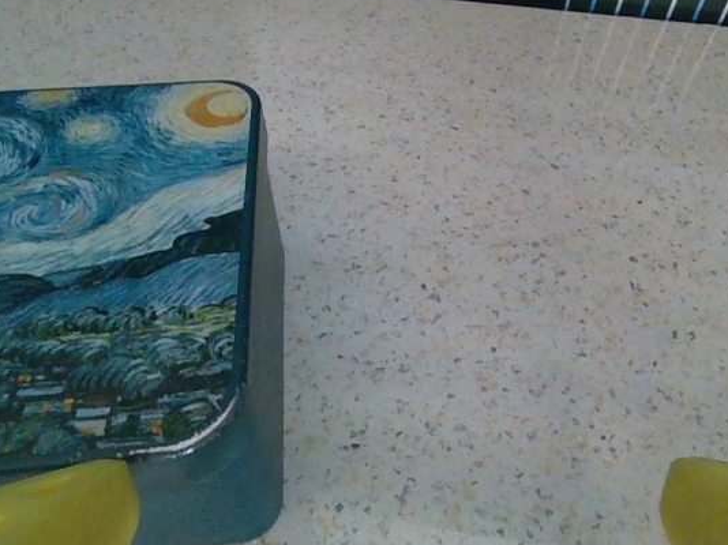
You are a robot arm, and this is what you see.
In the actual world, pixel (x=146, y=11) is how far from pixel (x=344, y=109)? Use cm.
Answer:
18.8
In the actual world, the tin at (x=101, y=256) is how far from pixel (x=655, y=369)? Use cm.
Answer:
18.6
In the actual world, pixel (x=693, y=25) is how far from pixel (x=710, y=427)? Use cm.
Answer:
32.0
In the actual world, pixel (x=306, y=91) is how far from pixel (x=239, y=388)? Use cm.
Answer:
24.5
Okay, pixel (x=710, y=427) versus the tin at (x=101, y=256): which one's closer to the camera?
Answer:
tin at (x=101, y=256)
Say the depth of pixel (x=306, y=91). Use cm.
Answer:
31.6
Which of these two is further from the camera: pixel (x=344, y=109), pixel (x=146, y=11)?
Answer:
pixel (x=146, y=11)
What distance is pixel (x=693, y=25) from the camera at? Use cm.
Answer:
36.9
